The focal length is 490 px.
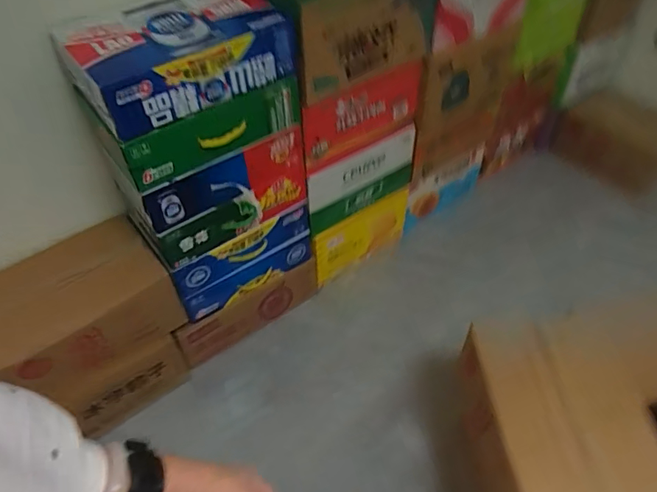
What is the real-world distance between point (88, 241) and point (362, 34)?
82.9 centimetres

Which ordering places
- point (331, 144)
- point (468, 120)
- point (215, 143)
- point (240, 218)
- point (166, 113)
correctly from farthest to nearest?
point (468, 120)
point (331, 144)
point (240, 218)
point (215, 143)
point (166, 113)

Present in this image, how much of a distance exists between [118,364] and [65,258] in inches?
11.23

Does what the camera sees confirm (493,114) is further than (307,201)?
Yes

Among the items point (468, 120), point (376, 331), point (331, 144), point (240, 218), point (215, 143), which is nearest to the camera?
point (215, 143)

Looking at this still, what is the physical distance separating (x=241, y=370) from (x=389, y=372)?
43.8 cm

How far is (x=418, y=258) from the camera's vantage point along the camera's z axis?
1649mm

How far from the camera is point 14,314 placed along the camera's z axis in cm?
106.7

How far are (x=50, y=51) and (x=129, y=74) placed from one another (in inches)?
4.95

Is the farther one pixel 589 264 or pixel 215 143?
pixel 589 264

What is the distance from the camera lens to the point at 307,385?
144.8 cm

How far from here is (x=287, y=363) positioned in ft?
4.83

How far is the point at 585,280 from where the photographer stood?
5.726ft

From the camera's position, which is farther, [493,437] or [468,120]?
[468,120]

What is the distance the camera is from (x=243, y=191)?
1.16 metres

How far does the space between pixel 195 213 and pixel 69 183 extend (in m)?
0.31

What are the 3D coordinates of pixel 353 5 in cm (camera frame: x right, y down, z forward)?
(5.7, -54.4, 111.0)

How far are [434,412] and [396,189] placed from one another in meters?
0.71

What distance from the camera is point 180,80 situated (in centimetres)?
92.2

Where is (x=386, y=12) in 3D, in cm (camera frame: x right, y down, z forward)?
(13.9, -56.1, 118.2)

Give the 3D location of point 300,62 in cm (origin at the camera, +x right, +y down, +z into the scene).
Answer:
(-6.2, -41.2, 110.4)

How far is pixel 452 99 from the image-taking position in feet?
5.02

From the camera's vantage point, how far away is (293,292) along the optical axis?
1597 millimetres
